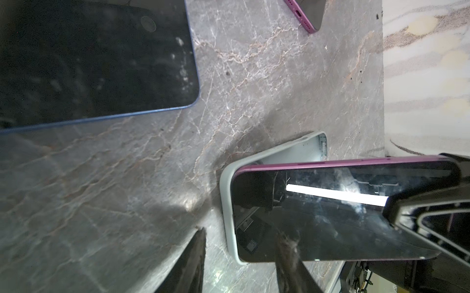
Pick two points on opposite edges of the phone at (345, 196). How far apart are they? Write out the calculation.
Real size: about 7.0 cm
Edge pixels: (344, 160), (349, 260)
Size in pixels = sqrt((349 - 344)^2 + (260 - 160)^2) = 100 px
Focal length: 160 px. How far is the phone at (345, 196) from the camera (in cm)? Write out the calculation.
Distance = focal length * real size / size in pixels = 160 * 7.0 / 100 = 11.2 cm
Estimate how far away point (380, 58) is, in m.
0.354
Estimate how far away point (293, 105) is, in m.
0.168
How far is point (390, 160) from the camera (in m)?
0.104
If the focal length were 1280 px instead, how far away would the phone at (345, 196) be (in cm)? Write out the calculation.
Distance = focal length * real size / size in pixels = 1280 * 7.0 / 100 = 89.6 cm
